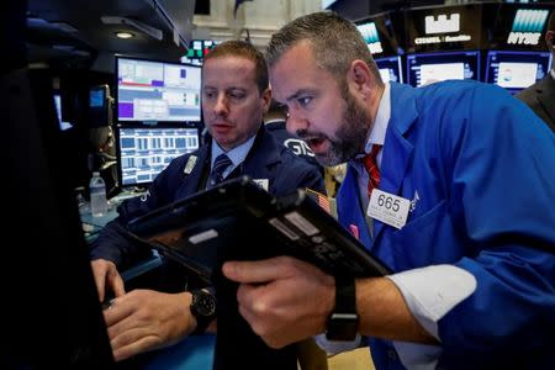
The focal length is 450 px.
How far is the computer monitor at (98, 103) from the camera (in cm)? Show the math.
Opposite edges: (99, 85), (101, 126)
Actual span ≈ 25.8 cm
Apparent span = √((101 - 99)² + (126 - 85)²) = 41 px
Distance = focal length · actual span / apparent span = 450 · 25.8 / 41 = 283.2 cm
